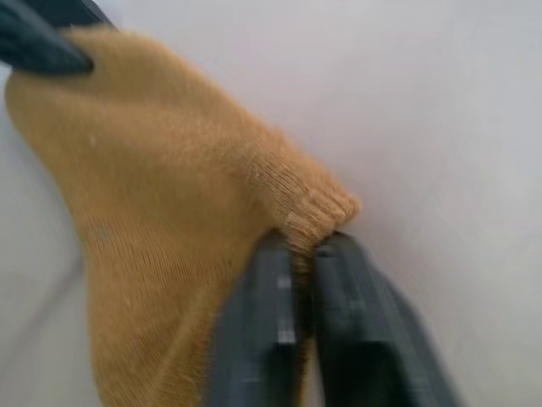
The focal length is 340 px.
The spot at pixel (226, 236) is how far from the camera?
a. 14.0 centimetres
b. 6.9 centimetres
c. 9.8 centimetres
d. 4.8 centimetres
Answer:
c. 9.8 centimetres
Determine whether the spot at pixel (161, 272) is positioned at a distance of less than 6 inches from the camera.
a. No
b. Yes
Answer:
b. Yes
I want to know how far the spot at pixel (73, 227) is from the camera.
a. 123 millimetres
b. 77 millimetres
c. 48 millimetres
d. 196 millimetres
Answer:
a. 123 millimetres
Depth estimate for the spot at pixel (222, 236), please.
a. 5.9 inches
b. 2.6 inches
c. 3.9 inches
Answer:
c. 3.9 inches
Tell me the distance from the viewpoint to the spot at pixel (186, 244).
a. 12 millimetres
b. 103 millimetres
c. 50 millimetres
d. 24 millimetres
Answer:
b. 103 millimetres
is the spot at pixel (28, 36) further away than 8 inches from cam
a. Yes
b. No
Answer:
b. No
